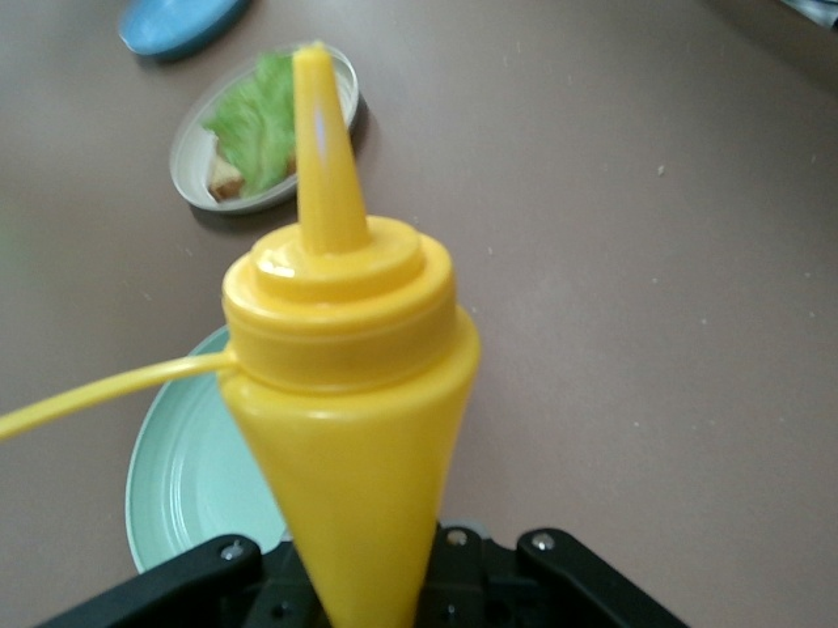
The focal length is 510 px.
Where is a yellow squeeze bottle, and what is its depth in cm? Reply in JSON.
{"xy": [356, 346], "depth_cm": 7.4}
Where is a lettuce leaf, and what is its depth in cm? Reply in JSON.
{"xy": [252, 123], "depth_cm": 44.8}
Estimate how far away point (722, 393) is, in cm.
26.3
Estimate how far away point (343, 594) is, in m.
0.092
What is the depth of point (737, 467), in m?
0.246
